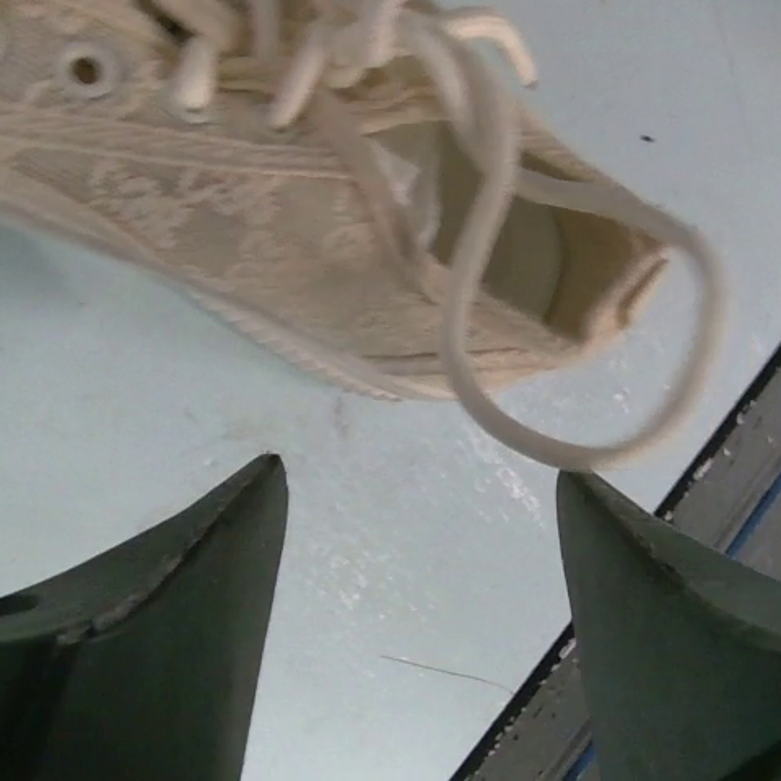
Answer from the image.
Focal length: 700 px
<question>Starting a slow downward pan at the top of the picture, which would a viewer see before the other: the shoe at 288,150 or the thin dark scratch at 417,666?</question>
<answer>the shoe</answer>
<question>To slide the shoe at 288,150 until it touches the thin dark scratch at 417,666, which way, left or right, must the shoe at 288,150 be pushed as seen in the image?</question>
<answer>right</answer>
<question>Which of the thin dark scratch at 417,666 or the shoe at 288,150 does not have the other one to its left, from the camera's view?</question>
<answer>the shoe</answer>
